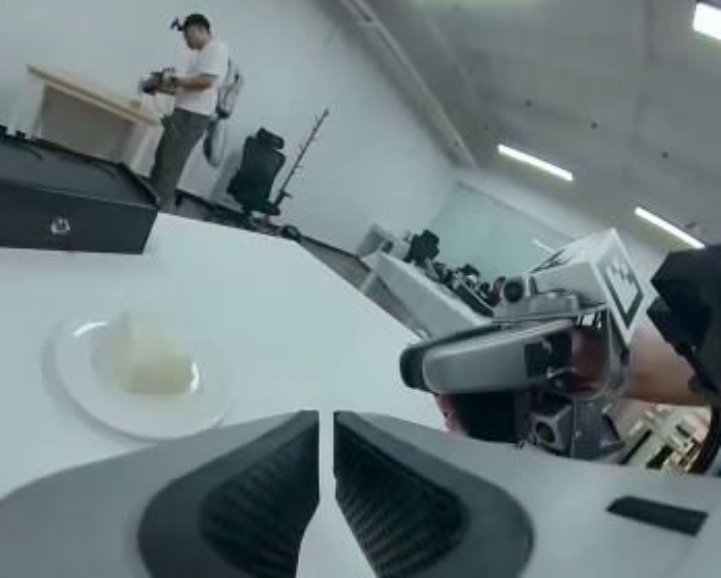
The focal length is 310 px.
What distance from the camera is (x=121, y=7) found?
57.20 inches

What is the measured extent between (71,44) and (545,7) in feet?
13.783

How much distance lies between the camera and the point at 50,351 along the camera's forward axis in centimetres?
15.7

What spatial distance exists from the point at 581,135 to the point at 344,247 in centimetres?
393.3

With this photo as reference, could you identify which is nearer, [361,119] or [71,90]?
[71,90]

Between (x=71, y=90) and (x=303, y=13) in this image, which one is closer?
(x=71, y=90)

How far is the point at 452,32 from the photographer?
3143 millimetres

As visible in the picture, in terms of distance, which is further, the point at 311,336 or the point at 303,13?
the point at 303,13

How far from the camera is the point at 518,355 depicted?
0.499 ft

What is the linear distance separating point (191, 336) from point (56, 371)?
0.422 feet

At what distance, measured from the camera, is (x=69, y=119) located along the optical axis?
1.675 metres

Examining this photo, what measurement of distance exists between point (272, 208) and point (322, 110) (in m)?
1.313

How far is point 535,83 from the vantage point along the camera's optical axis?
3.411 m

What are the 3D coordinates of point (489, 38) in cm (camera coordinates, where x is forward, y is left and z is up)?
(304.0, -166.0, 298.3)

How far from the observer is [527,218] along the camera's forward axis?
16.064ft

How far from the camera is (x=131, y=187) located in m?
0.313

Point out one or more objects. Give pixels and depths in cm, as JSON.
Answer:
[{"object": "pale food", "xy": [154, 353], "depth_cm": 22.2}]

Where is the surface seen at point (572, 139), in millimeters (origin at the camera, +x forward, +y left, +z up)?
(4013, -3248, 2157)
